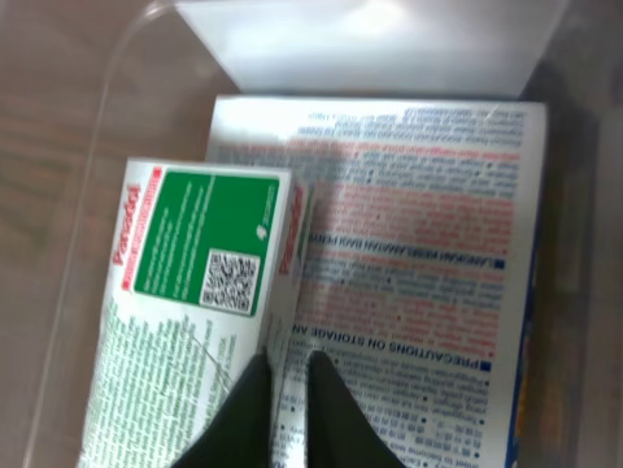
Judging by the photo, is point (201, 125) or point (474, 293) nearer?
point (474, 293)

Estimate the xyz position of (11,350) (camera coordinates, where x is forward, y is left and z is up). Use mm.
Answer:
(186, 139, -54)

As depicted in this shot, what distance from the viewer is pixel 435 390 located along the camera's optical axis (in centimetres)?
10.8

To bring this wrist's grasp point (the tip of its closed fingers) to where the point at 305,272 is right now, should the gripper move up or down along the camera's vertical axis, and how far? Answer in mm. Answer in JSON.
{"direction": "up", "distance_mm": 24}

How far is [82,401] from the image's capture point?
17.4 centimetres

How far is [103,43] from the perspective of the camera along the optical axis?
7.62 inches

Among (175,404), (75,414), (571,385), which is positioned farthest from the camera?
(75,414)

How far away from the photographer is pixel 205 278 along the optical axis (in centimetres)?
10.3

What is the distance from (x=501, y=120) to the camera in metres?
0.110

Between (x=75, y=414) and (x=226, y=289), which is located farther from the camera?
(x=75, y=414)

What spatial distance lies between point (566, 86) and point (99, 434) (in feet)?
0.574

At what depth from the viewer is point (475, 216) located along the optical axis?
10.9 centimetres

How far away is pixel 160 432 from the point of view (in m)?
0.100

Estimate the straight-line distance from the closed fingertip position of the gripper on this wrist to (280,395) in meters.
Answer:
0.022

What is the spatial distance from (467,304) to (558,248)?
0.168 ft

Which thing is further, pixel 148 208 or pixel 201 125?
pixel 201 125

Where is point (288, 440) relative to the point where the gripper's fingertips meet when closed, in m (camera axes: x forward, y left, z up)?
(0.018, 0.001, -0.021)

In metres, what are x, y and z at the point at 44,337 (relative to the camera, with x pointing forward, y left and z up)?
(0.182, 0.120, -0.047)

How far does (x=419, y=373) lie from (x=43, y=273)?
17.1 cm

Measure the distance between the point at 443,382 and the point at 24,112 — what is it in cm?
22.3

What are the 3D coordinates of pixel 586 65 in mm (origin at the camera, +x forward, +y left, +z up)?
(142, -90, 55)

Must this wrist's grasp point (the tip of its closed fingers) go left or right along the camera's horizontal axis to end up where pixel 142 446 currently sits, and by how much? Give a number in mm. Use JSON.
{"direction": "left", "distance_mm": 36}

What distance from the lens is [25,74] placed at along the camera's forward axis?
8.05 inches

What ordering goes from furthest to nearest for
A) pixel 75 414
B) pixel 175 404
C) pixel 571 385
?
pixel 75 414 → pixel 571 385 → pixel 175 404

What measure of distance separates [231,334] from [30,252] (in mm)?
146

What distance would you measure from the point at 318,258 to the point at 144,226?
1.87 inches

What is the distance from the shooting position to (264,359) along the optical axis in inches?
3.48
